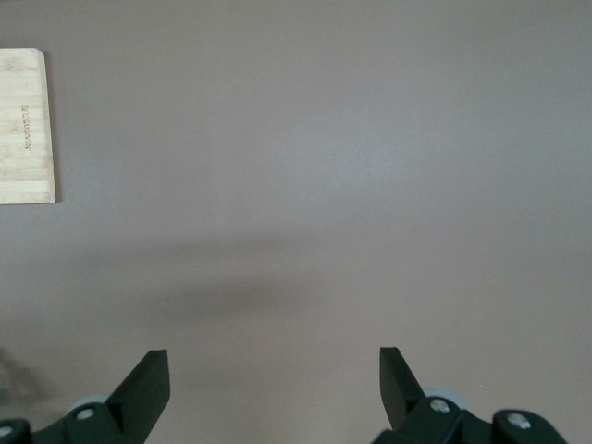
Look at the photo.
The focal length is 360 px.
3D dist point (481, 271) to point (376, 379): 25 centimetres
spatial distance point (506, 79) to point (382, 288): 39 centimetres
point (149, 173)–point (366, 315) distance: 42 centimetres
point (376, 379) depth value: 60 centimetres
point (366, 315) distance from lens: 59 centimetres
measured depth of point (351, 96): 57 centimetres
